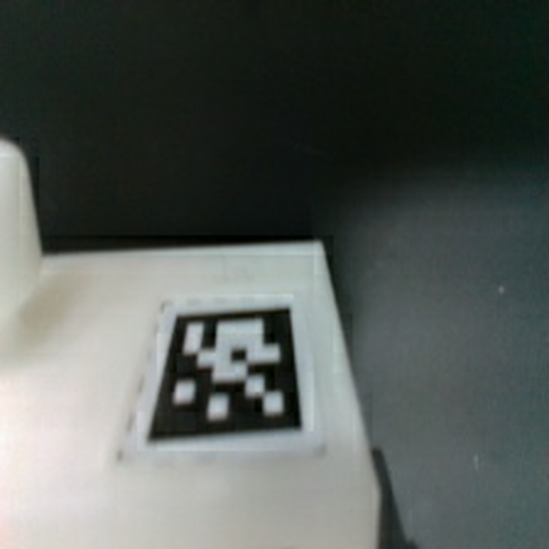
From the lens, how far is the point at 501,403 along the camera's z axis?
0.10 metres

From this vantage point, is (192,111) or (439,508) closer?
(192,111)

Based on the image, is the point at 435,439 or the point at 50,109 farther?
the point at 435,439

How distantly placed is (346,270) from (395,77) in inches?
1.01

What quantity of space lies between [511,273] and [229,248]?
0.07 meters

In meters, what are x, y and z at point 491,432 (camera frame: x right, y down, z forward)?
(0.056, 0.024, 0.102)

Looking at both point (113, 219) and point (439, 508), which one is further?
point (439, 508)

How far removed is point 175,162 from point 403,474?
0.07 meters

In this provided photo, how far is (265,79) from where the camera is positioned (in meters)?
0.08

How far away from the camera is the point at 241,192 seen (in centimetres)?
8.3

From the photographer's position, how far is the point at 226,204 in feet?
0.27

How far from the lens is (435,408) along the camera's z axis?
0.325ft

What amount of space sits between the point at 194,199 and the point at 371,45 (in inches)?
1.58

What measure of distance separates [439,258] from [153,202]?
0.06 meters

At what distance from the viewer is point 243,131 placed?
0.261 ft

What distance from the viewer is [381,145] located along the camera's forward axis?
82 millimetres

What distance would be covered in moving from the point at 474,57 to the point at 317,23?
3.2cm

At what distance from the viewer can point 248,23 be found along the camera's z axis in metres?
0.07

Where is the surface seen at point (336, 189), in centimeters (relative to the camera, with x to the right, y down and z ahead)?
(1.3, -1.0, 8.3)

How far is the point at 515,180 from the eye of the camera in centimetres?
8.5

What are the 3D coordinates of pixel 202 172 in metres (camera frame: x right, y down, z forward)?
(-0.016, -0.012, 0.081)
